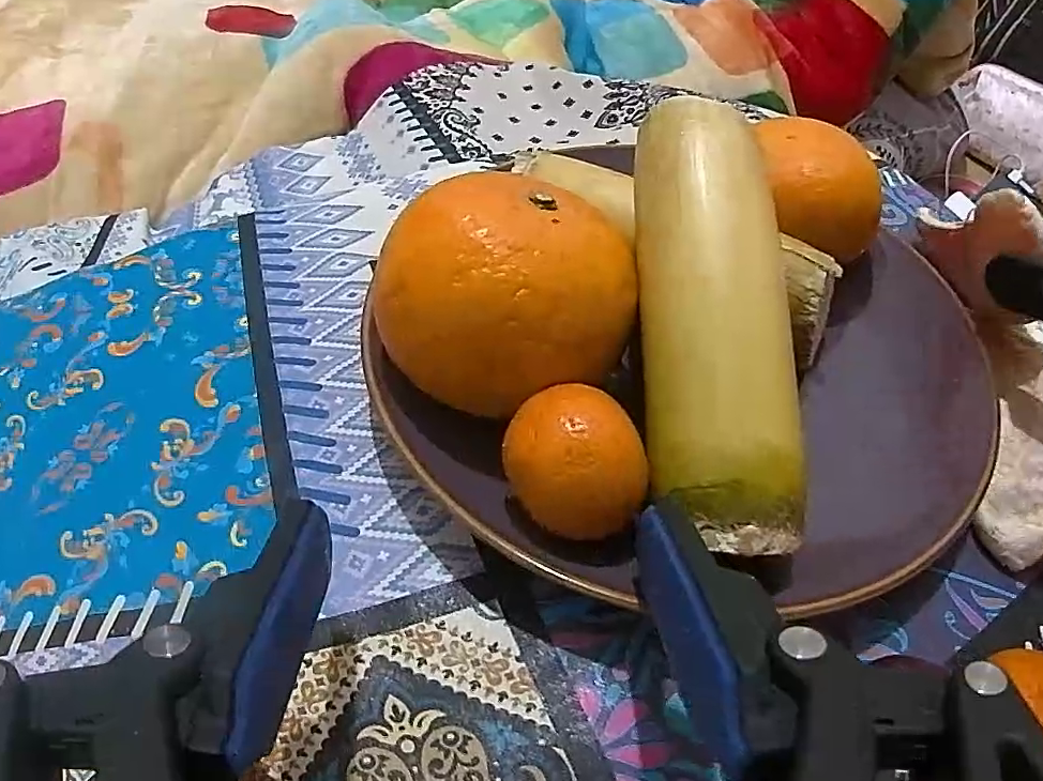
<question>Does the small orange near (574, 460) measure narrower than 2 inches? (yes/no)</question>
<answer>Yes.</answer>
<question>If someone slid the long yellow fruit near (715, 321) over to the small orange near (574, 460), would it travel up or down in the frame?</question>
<answer>Down.</answer>
<question>Imagine someone sliding the plate near (903, 407) over to the long yellow fruit near (715, 321). Right or left, in the image?</question>
<answer>Left.</answer>
<question>Which horizontal direction does the plate near (903, 407) take toward the small orange near (574, 460) in this image, right or left?</question>
<answer>Left.</answer>
